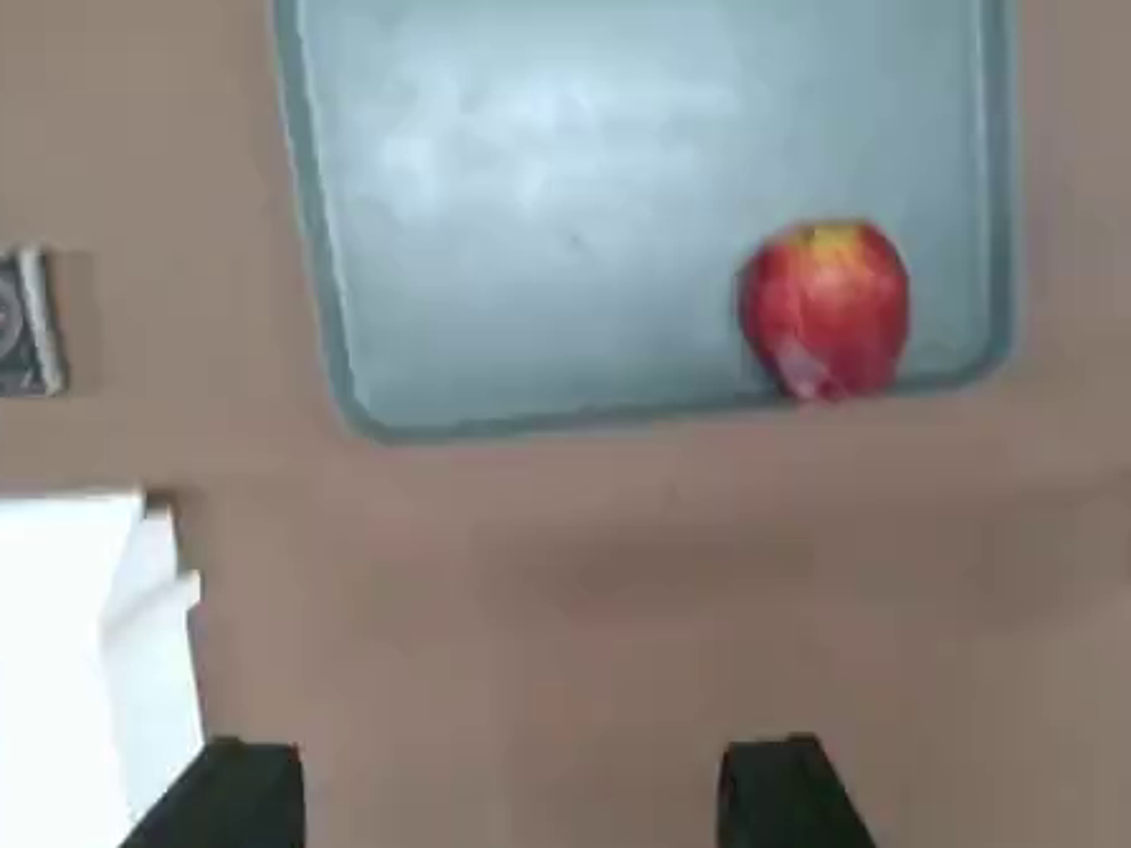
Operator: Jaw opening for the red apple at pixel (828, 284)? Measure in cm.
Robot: Approximately 7.7 centimetres
